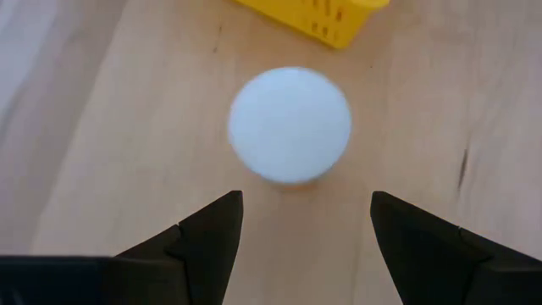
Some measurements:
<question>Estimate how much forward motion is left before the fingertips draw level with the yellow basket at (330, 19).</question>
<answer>65 mm</answer>
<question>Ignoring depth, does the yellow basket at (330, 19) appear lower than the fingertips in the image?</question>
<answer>no</answer>
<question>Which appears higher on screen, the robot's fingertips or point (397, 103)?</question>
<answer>point (397, 103)</answer>
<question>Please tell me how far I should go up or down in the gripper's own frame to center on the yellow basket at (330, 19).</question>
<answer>73 mm up</answer>
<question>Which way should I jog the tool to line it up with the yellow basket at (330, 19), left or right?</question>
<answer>right</answer>
